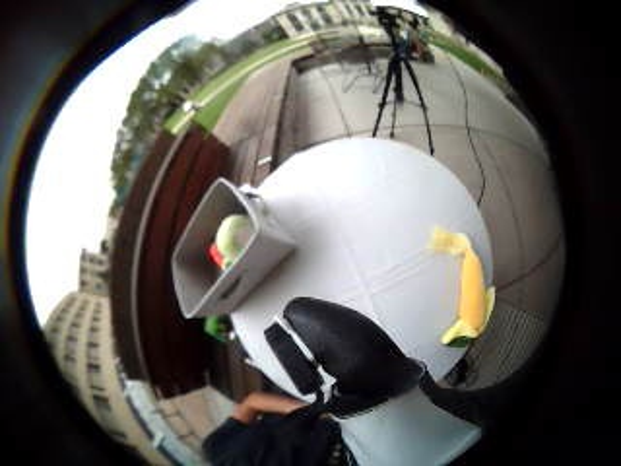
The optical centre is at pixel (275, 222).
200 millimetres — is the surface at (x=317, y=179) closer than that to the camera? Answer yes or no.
no
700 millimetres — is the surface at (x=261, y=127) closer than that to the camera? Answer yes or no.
no
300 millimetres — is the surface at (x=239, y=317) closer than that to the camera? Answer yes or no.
no
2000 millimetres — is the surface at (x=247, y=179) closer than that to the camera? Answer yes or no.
yes
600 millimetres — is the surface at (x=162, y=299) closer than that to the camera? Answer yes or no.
no
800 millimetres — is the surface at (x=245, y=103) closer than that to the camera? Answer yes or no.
no
